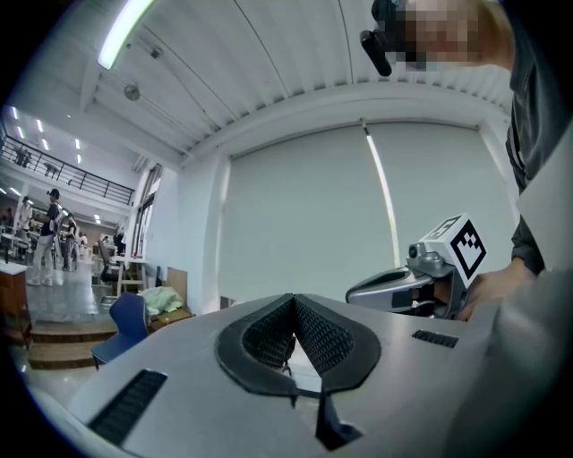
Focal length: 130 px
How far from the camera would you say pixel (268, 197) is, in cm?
133.7 cm
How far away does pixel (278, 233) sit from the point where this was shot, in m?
1.216 m
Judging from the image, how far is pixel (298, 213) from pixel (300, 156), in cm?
62.2 cm
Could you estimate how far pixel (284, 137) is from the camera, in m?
1.418 m
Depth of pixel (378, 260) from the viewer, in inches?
34.9 in
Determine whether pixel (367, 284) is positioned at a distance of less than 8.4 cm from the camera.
No
